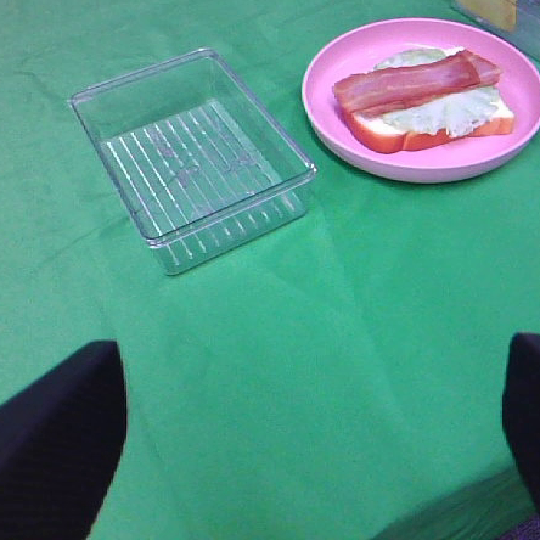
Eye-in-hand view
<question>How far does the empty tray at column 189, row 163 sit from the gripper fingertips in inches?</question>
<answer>16.4</answer>
